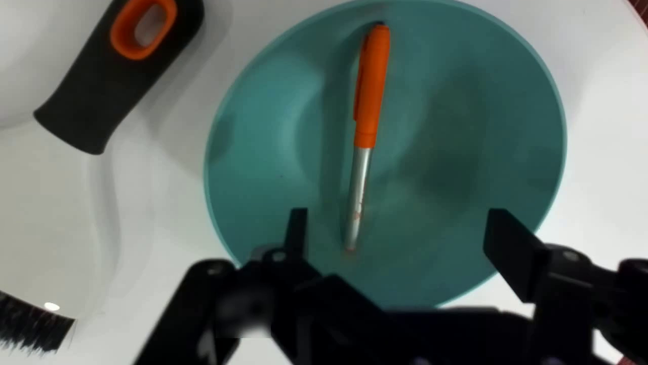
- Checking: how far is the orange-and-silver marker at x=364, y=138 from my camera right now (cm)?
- Somewhere near 21.2 cm.
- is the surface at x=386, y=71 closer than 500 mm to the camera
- yes
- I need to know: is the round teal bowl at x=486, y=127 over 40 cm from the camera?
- no
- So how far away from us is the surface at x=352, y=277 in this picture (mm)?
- 235 mm, roughly.
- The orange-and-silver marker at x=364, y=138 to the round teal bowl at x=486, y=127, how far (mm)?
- Straight line: 74 mm.
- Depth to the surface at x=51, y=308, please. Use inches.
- Estimated at 9.9 in.
